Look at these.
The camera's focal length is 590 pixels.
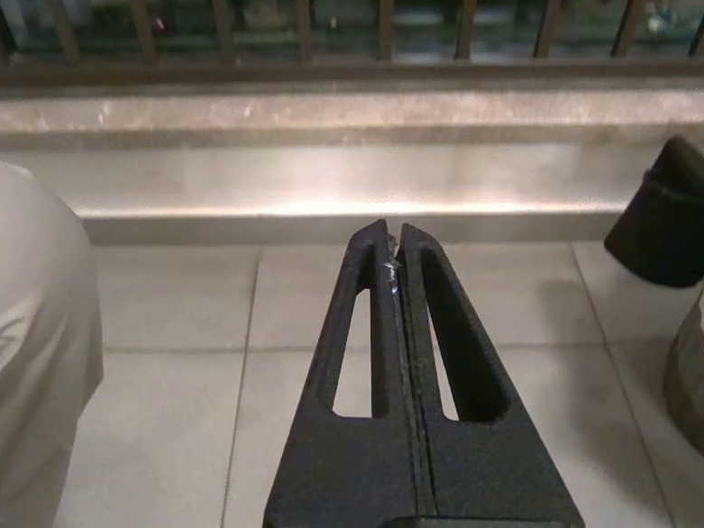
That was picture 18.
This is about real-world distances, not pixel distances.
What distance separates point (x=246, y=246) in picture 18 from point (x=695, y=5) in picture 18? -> 0.832 meters
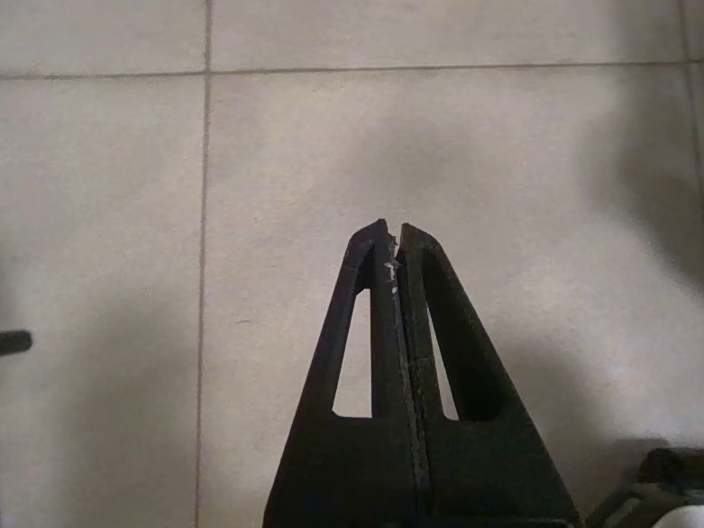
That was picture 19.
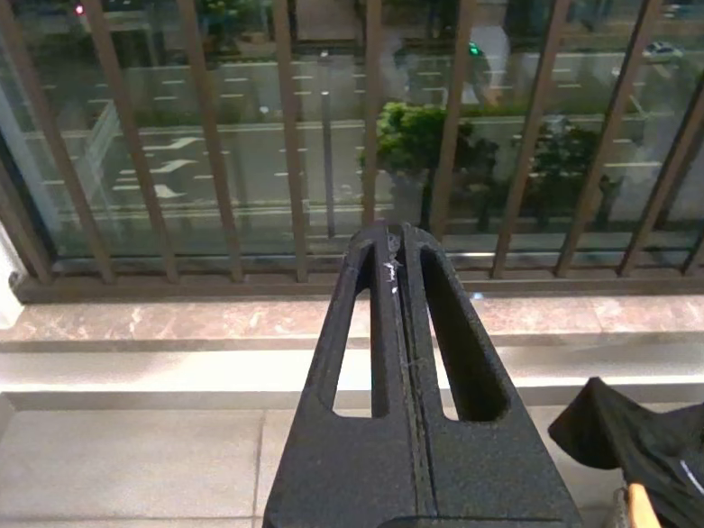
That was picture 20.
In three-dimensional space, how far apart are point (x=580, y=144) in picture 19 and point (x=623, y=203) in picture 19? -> 0.084 meters
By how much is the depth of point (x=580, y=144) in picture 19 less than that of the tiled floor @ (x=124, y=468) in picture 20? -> 0.495 meters
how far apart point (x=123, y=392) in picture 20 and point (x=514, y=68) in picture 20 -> 0.987 meters
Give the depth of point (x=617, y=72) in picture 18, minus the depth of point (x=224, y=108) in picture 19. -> 0.232 meters
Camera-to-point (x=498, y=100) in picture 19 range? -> 0.708 meters
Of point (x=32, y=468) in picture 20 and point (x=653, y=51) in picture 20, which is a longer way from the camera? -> Point (x=32, y=468) in picture 20
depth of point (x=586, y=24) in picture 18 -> 0.932 meters
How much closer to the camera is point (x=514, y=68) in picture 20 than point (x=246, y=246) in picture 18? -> 0.239 meters
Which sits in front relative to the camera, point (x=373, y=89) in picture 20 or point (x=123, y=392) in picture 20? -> Point (x=373, y=89) in picture 20
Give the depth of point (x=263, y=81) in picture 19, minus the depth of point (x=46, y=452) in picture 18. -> 0.358 meters
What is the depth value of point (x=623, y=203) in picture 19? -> 0.692 meters
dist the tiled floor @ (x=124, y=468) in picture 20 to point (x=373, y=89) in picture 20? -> 0.901 meters
